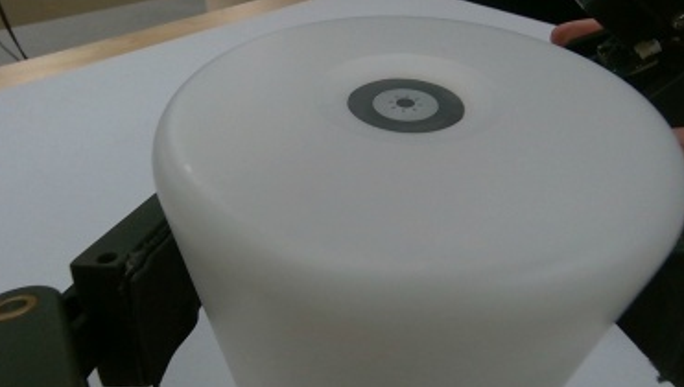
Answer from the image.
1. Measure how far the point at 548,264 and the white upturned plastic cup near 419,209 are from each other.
16 mm
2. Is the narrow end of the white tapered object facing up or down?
down
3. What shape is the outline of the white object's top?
round
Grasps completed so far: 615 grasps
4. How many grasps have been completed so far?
615 grasps
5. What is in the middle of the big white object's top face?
a dark grey ring with a lighter centre
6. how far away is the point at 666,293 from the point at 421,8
471 mm
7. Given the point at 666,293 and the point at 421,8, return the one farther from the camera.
the point at 421,8
